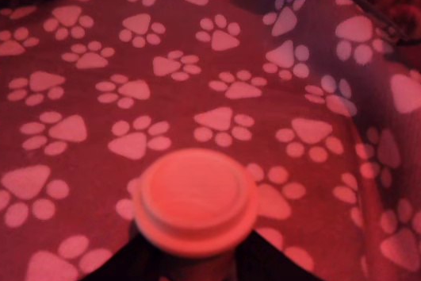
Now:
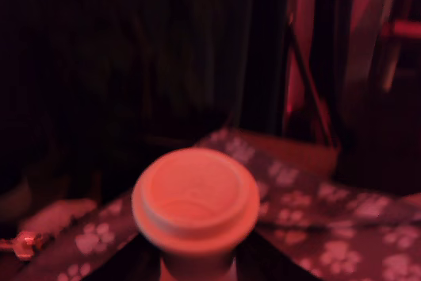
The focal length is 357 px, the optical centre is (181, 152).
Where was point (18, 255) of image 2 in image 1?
out of view
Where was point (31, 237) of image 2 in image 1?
out of view
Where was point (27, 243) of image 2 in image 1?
out of view
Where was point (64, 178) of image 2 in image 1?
out of view
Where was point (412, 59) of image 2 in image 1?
out of view
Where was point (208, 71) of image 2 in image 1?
out of view
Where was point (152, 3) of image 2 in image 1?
out of view
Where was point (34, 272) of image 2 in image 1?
out of view
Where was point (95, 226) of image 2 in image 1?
out of view
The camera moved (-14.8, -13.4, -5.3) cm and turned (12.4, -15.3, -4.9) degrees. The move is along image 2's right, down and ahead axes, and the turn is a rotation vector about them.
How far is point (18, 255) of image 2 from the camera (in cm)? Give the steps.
In image 1: out of view, so can't triangulate
Estimated depth ≈ 35.2 cm
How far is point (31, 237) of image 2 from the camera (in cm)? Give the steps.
In image 1: out of view, so can't triangulate
Estimated depth ≈ 35.9 cm
